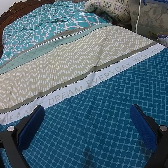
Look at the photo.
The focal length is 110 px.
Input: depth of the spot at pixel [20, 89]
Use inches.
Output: 13.5 inches.
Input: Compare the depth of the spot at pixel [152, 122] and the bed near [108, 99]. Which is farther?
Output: The bed near [108, 99].
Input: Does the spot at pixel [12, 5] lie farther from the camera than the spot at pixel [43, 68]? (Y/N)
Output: Y.
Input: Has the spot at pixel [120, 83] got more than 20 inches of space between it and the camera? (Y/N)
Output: N.
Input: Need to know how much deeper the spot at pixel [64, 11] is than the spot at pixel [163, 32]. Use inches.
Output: 35.4 inches.
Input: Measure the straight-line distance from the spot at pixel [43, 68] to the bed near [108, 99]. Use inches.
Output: 11.0 inches.
